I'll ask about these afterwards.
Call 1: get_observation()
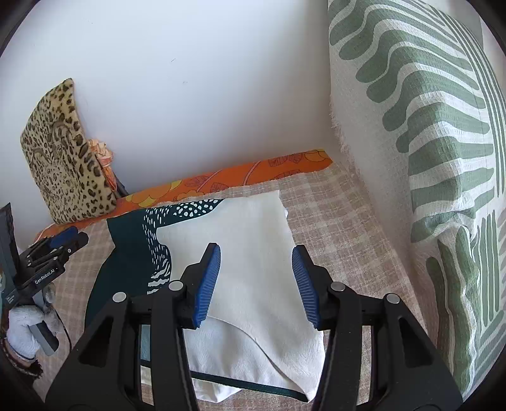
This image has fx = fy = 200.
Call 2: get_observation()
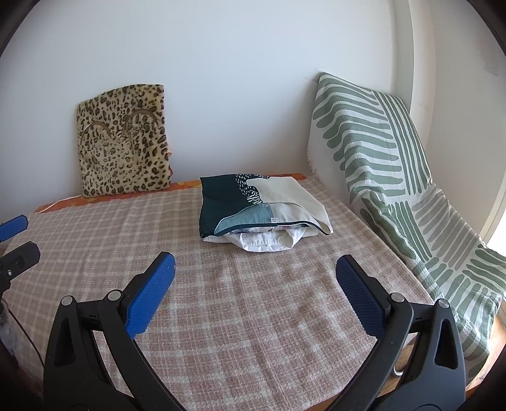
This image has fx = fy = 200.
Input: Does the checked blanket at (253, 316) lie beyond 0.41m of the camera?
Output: No.
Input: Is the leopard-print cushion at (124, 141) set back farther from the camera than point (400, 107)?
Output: No.
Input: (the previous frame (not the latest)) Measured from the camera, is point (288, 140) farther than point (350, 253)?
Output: Yes.
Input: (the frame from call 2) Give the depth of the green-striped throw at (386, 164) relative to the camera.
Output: The green-striped throw at (386, 164) appears at a camera distance of 0.578m.
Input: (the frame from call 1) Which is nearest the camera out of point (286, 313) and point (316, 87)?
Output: In the comparison between point (286, 313) and point (316, 87), the closer to the camera is point (286, 313).
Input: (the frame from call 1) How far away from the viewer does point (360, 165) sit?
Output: The depth of point (360, 165) is 0.287m.
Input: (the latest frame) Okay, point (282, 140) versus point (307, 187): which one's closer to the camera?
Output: Of point (307, 187) and point (282, 140), the one nearer the lens is point (307, 187).
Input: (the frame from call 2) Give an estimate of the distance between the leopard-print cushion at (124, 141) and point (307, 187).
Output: The direct distance between the leopard-print cushion at (124, 141) and point (307, 187) works out to 0.619m.
